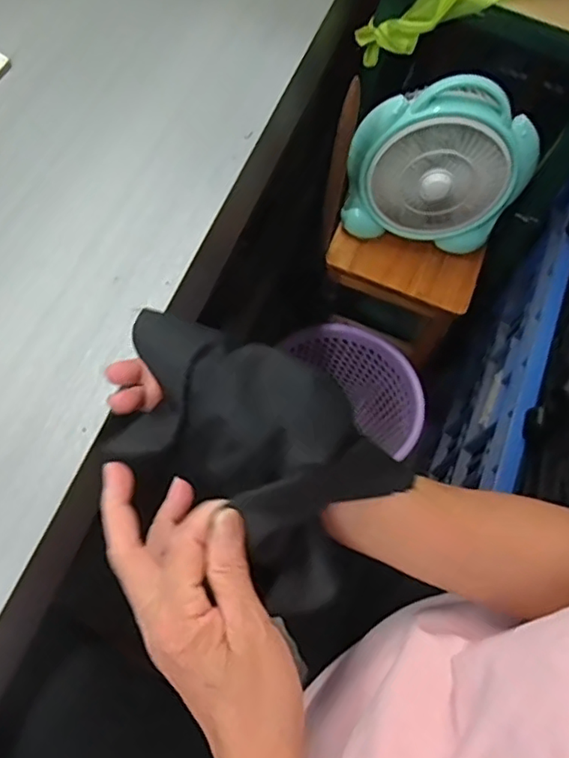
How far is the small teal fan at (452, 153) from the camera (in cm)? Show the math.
Endpoints: (346, 160), (539, 160)
Actual size: about 26.5 cm
Apparent size = 539 - 346 = 193 px
Focal length: about 600 px
Depth = focal length * actual size / apparent size = 600 * 26.5 / 193 = 82.4 cm
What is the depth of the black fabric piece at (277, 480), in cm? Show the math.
Endpoints: (141, 310), (375, 497)
Actual size: about 17.8 cm
Apparent size = sqrt((375 - 141)^2 + (497 - 310)^2) = 300 px
Depth = focal length * actual size / apparent size = 600 * 17.8 / 300 = 35.6 cm
